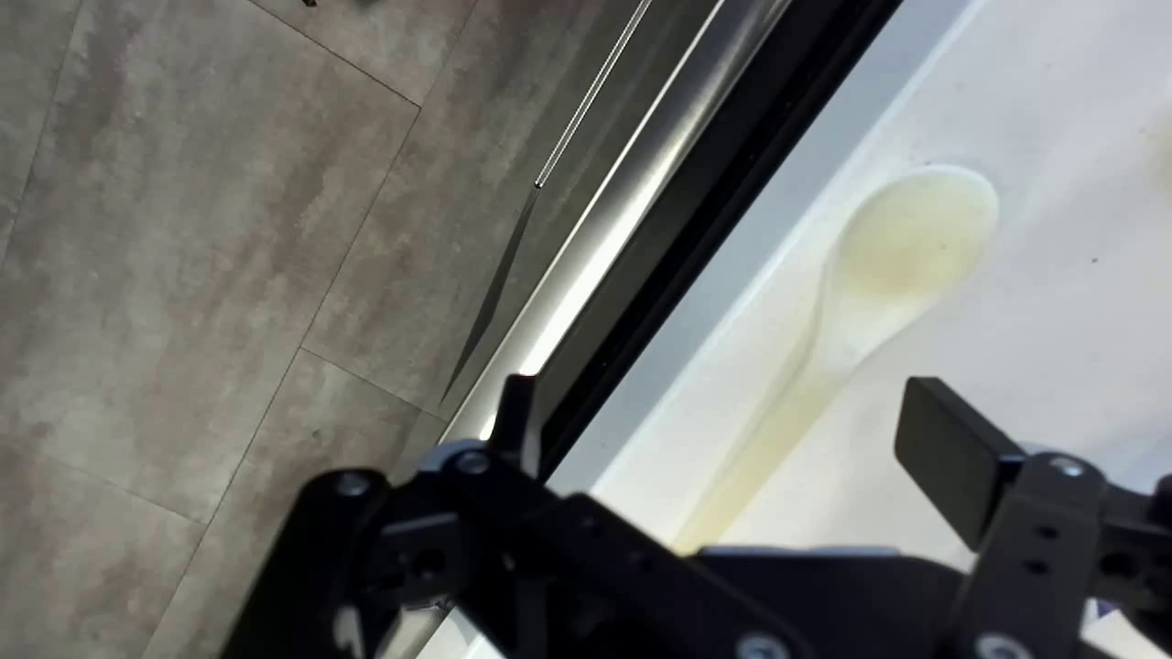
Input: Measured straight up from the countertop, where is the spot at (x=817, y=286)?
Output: 0.0 cm
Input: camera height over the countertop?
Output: 17.2 cm
